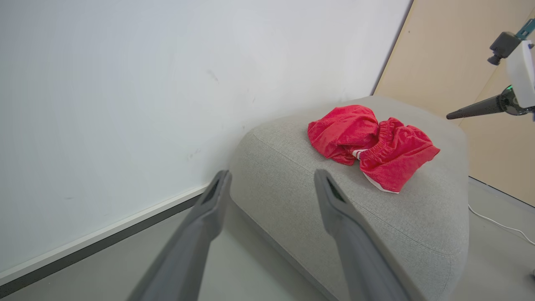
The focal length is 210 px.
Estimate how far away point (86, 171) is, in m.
0.405
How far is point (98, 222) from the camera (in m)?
0.474
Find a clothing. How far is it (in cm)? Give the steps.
Location: (367, 142)
Edges: (326, 115), (417, 169)
Span in pixels = √((417 - 326)² + (169 - 115)²) = 106 px
Physical span ≈ 20.8 cm
Distance from the camera = focal length × physical span / span in pixels = 210 × 20.8 / 106 = 41.2 cm
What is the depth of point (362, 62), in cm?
110.7
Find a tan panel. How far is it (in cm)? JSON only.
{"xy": [459, 63], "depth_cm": 103.3}
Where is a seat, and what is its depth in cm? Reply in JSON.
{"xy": [376, 218], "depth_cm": 36.1}
